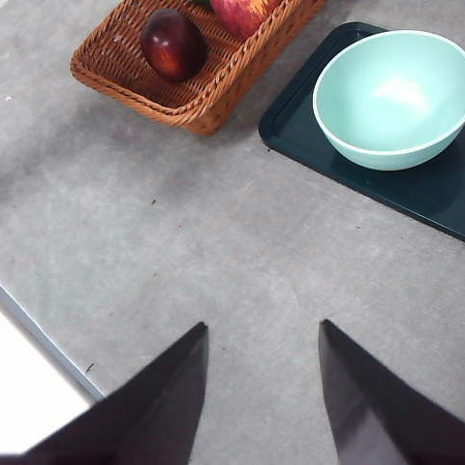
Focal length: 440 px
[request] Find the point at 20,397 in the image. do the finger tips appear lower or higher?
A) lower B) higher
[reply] B)
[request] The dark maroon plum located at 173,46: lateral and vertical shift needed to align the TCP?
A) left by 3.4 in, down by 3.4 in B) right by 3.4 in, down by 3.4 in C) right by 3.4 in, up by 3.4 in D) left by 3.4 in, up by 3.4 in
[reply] D)
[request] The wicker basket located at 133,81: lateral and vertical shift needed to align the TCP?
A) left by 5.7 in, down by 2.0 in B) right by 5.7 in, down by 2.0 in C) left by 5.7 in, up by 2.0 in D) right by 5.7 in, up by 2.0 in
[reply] C)
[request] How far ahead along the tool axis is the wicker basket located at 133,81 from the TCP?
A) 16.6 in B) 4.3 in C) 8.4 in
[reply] A)
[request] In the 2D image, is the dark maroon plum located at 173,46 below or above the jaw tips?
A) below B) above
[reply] B)
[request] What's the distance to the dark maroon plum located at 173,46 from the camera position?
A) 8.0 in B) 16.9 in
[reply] B)
